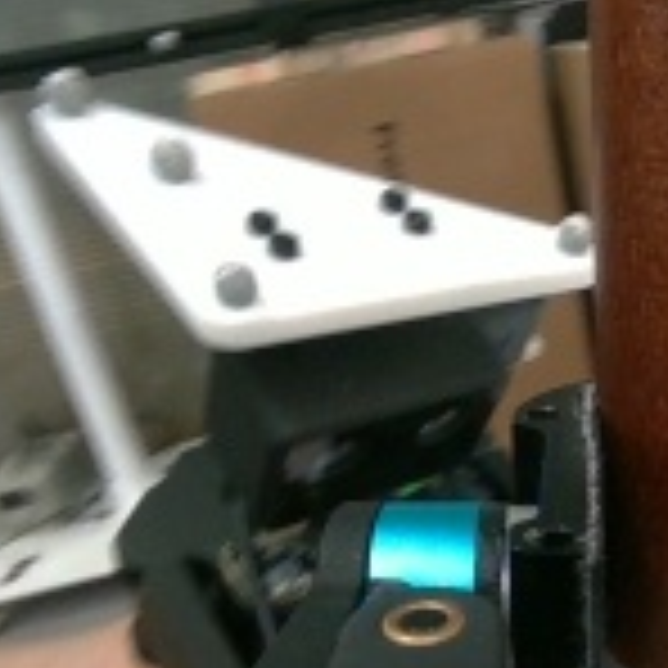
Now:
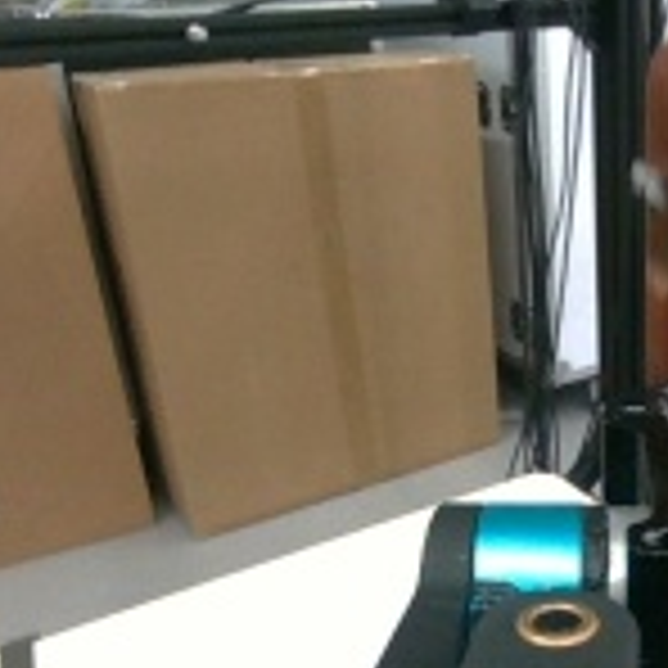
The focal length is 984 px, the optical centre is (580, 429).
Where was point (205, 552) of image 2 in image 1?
hidden
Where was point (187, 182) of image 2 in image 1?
hidden
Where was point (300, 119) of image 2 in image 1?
out of view
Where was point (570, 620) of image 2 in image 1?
on the gripper
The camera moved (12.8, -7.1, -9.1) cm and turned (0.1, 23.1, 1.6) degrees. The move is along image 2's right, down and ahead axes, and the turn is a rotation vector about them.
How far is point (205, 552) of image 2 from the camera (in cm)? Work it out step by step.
Same point in image 1: hidden, so can't triangulate
Depth by eye ~ 203.0 cm
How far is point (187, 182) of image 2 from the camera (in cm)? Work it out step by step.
Same point in image 1: hidden, so can't triangulate
Depth by eye ~ 183.1 cm
